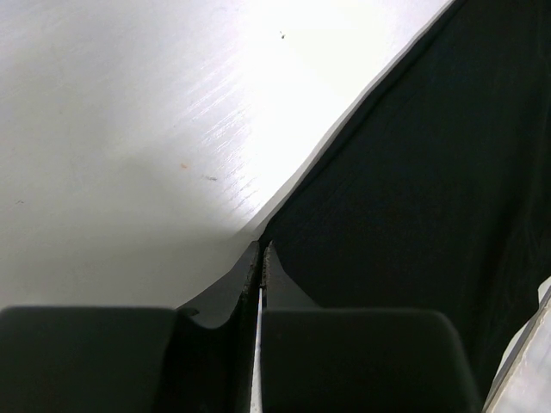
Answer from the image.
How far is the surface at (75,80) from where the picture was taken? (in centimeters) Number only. 10.2
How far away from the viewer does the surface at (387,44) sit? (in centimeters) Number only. 17.3
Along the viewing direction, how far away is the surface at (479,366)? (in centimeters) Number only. 33.3
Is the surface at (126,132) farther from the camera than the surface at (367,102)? Nope
